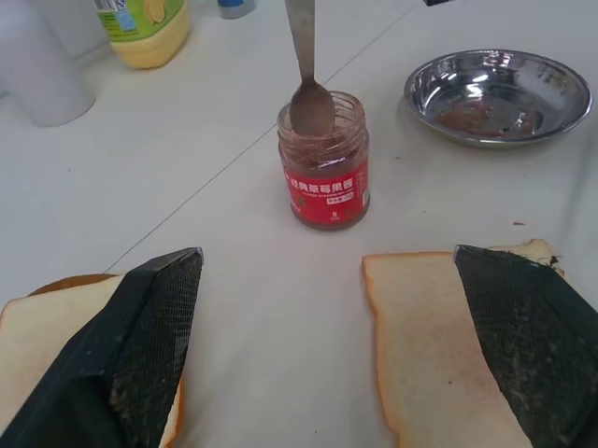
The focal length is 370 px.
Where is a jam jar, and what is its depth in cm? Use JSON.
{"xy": [327, 172], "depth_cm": 21.4}
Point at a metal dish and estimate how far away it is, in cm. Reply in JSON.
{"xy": [497, 94], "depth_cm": 32.1}
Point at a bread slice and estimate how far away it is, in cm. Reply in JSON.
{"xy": [434, 345], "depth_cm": 18.4}
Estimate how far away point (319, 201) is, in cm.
23.1
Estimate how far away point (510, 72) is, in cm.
32.4
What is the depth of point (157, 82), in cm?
45.2
